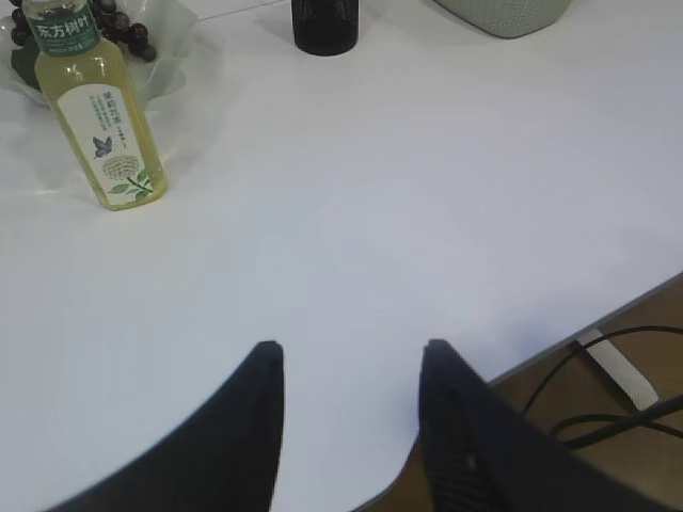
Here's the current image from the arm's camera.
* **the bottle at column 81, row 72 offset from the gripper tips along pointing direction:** 287 mm
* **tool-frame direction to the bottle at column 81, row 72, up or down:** up
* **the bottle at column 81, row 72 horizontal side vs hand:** left
